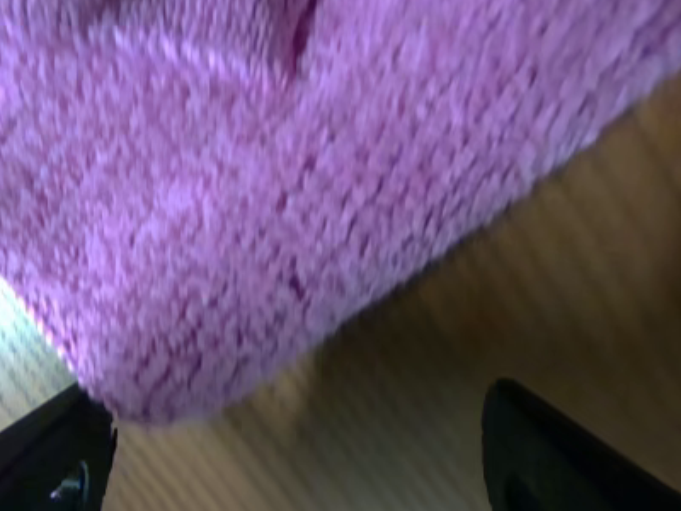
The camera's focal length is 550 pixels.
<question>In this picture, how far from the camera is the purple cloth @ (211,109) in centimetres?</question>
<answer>Depth: 8.1 centimeters.</answer>
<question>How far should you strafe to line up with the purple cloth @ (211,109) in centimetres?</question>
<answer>1.1 centimeters left or so.</answer>
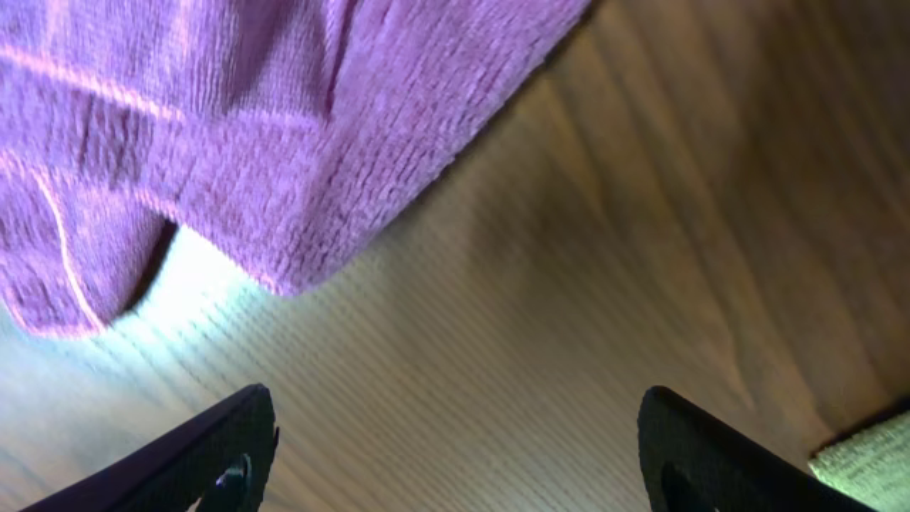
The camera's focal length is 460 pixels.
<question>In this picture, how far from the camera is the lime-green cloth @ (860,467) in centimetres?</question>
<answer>Depth: 17.9 centimeters.</answer>
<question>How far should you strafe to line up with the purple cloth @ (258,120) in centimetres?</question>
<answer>5.6 centimeters left or so.</answer>
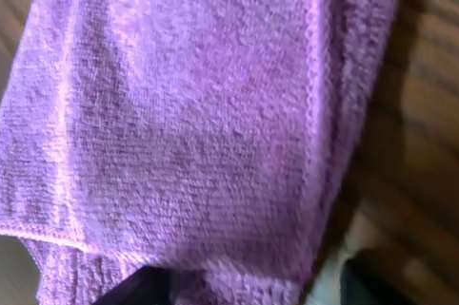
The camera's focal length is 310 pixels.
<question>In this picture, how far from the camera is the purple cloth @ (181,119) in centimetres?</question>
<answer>Depth: 8.6 centimeters.</answer>
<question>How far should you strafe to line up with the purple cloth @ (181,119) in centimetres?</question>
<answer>2.0 centimeters left or so.</answer>
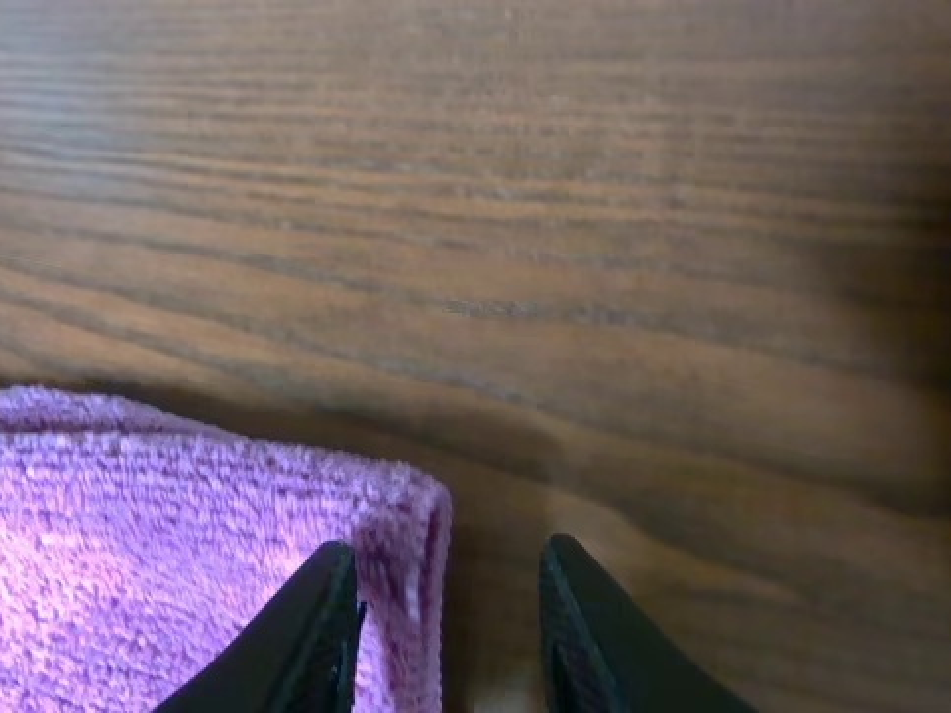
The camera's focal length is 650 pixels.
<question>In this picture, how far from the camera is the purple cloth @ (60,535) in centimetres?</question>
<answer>Depth: 13.4 centimeters.</answer>
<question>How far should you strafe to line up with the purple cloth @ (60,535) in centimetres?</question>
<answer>7.9 centimeters left or so.</answer>
